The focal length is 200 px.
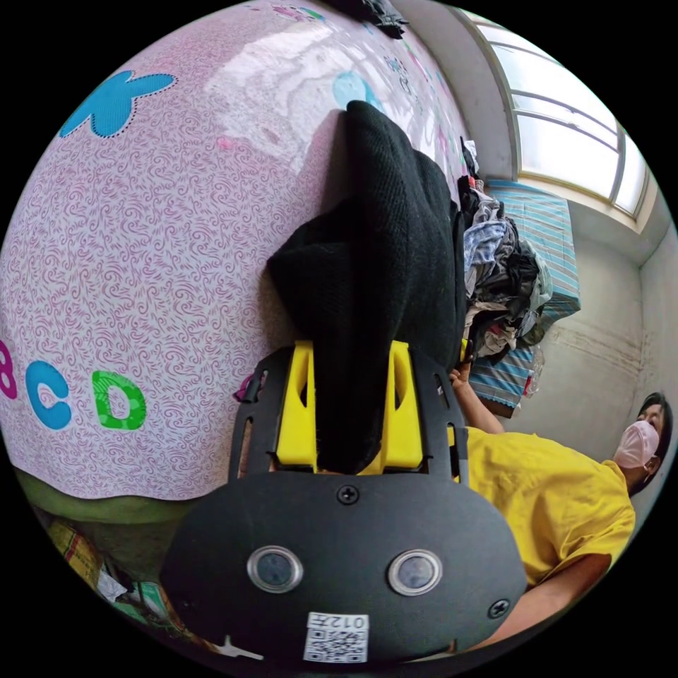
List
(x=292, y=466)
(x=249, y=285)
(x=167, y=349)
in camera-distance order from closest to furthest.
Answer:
1. (x=292, y=466)
2. (x=167, y=349)
3. (x=249, y=285)

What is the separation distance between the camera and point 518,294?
2.805ft

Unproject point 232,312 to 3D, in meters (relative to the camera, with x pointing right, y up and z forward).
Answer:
(-0.086, 0.025, 0.137)

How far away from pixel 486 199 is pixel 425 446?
1.296 meters

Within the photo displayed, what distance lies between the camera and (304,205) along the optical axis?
16.0 centimetres

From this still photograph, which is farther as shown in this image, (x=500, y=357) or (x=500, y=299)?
(x=500, y=357)

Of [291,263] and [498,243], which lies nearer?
[291,263]

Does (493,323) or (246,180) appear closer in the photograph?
(246,180)

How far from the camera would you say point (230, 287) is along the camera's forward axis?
0.131 meters

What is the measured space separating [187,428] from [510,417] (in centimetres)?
205.5

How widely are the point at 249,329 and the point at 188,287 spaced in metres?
0.061

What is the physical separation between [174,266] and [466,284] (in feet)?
3.275

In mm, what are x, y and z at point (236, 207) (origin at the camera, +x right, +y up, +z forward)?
(-82, 106, 117)

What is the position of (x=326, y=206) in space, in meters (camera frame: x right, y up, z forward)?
(-0.018, 0.147, 0.180)

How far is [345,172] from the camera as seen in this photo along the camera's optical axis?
0.185 metres

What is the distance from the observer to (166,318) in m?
0.100

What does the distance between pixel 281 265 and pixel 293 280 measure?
1.6cm

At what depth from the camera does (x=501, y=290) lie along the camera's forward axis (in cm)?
88.4

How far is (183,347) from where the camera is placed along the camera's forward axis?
112mm

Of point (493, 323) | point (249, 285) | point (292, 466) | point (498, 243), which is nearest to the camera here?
point (292, 466)

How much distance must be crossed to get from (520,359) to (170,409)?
2.022m

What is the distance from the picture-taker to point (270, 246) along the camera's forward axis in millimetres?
148

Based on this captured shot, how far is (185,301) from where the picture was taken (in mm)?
108
